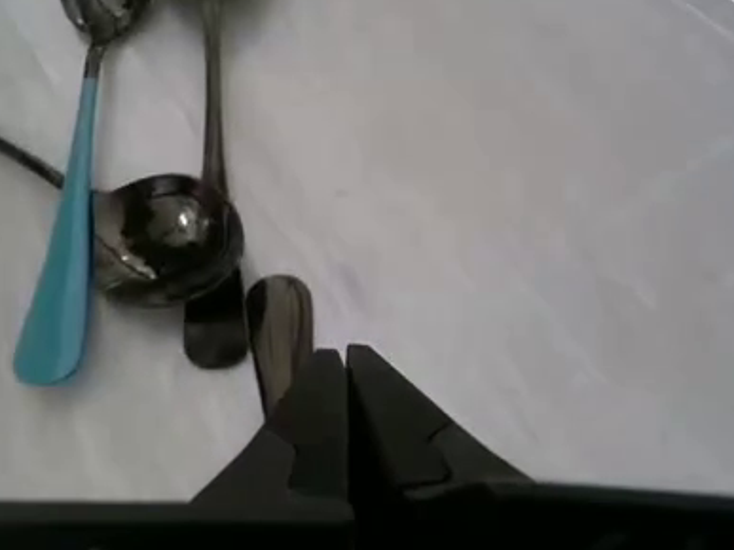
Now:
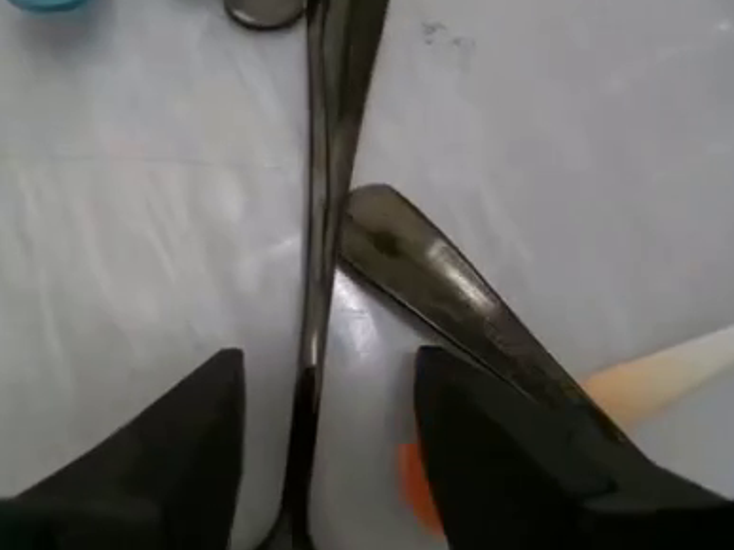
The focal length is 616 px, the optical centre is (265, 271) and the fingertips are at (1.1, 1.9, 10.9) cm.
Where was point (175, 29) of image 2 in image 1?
[150, 367]
